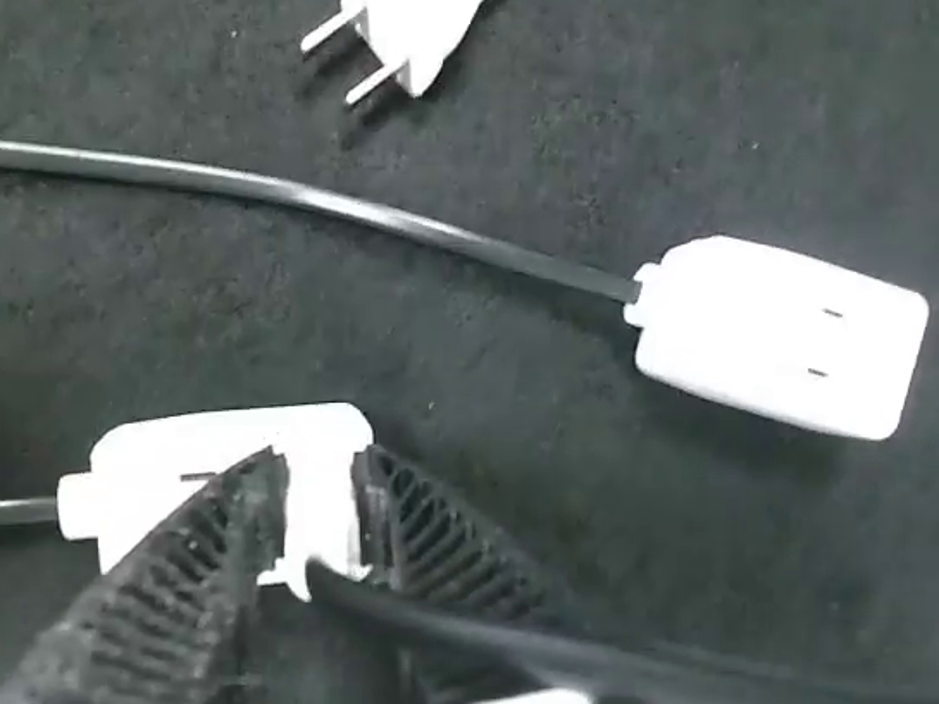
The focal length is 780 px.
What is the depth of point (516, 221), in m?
0.159
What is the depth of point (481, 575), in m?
0.100
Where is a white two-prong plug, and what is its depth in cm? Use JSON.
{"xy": [412, 16], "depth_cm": 14.2}
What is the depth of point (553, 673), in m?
0.083
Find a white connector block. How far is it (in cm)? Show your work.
Location: (798, 339)
Edges: (641, 293), (912, 374)
Span in the image = √((912 − 641)² + (374 − 293)²) = 283 px
Physical span ≈ 5.2 cm
Distance = focal length × physical span ÷ span in the image = 780 × 5.2 ÷ 283 = 14.3 cm
